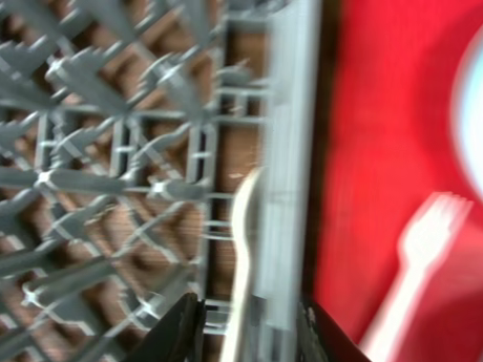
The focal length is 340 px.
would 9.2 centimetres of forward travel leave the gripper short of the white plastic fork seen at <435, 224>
Yes.
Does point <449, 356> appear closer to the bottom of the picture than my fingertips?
Yes.
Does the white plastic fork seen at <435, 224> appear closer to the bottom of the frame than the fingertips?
No.
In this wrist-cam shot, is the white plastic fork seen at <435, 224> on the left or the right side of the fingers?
Right.
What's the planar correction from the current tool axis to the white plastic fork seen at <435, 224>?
12.9 centimetres to the right, 5.3 centimetres down.
